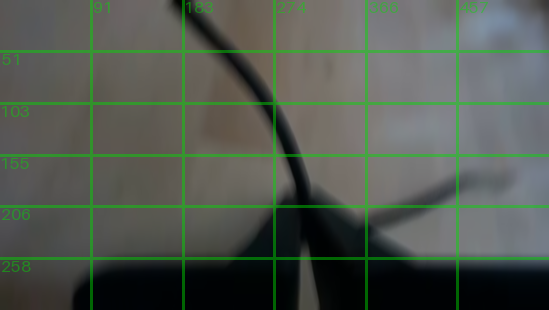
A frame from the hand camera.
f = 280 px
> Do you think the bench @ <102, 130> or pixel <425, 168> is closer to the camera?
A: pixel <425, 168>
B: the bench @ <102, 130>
B
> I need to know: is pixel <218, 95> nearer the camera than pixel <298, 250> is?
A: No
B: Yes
A
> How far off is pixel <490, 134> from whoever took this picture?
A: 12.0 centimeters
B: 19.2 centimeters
B
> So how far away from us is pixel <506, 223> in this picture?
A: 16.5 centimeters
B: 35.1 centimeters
A
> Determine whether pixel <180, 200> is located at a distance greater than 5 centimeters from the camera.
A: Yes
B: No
A
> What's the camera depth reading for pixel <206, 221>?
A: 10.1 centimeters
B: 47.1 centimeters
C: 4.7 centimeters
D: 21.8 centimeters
A
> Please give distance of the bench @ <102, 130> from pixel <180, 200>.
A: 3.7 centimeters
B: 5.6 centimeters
A
